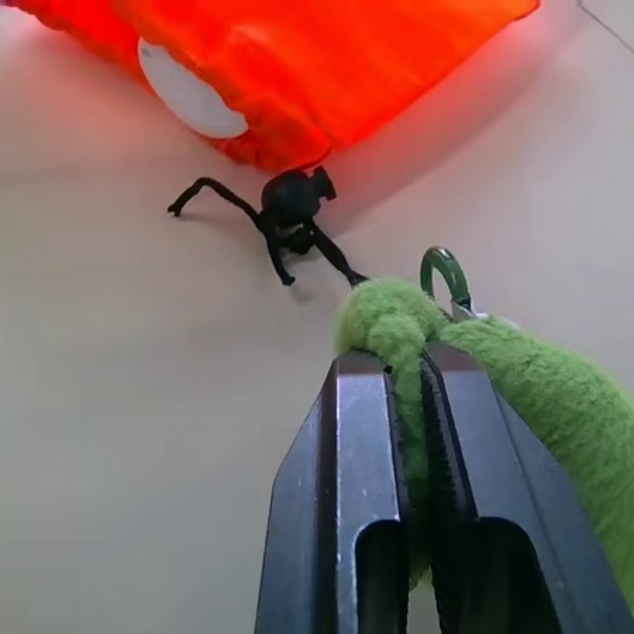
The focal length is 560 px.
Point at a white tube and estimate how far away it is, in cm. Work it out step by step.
Pixel: (193, 93)
Edges: (138, 48), (232, 137)
Size in the image = sqrt((232 - 138)**2 + (137 - 48)**2) = 129 px
Actual size ~ 4.0 cm
Depth = focal length * actual size / size in the image = 560 * 4.0 / 129 = 17.4 cm
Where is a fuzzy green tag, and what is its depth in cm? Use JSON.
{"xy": [561, 423], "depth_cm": 8.9}
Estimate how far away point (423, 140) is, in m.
0.207
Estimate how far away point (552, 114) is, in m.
0.231
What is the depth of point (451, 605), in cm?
6.8
